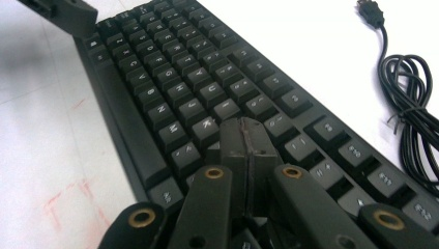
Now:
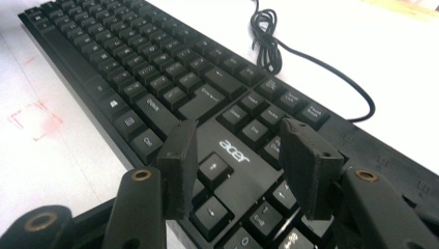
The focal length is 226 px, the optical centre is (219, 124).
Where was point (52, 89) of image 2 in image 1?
[101, 161]
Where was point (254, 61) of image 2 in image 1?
[393, 155]
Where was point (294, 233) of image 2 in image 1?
out of view
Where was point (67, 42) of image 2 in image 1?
[125, 90]
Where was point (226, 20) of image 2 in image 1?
[337, 62]
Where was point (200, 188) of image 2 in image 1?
out of view
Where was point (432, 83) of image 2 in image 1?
out of view
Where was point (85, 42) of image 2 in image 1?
[148, 94]
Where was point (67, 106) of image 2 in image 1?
[119, 197]
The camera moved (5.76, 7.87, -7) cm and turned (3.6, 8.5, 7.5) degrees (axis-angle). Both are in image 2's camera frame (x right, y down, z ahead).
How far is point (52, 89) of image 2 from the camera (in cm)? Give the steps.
Match in image 1: (101, 161)
Lens distortion: small
Corrected for the turn = (101, 161) rotated by (-3.6, -8.5, -7.5) degrees = (60, 199)
Disparity in y = 199 - 89 = 110 px
Pixels from centre = 199 - 124 = 75 px
Depth = (focal length · move down - pixels from centre · move ahead) / disparity = (226 · 7.87 - 75 · (-7)) / 110 = (1778.62 - (-525)) / 110 = 2303.62 / 110 = 20.9 cm
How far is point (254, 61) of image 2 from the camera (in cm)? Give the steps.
Match in image 1: (393, 155)
Lens distortion: small
Corrected for the turn = (393, 155) rotated by (-3.6, -8.5, -7.5) degrees = (349, 147)
Disparity in x = 349 - 254 = 95 px
Pixels from centre = 349 - 219 = 130 px
Depth = (focal length · move right - pixels from centre · move ahead) / disparity = (226 · 5.76 - 130 · (-7)) / 95 = (1301.76 - (-910)) / 95 = 2211.76 / 95 = 23.3 cm
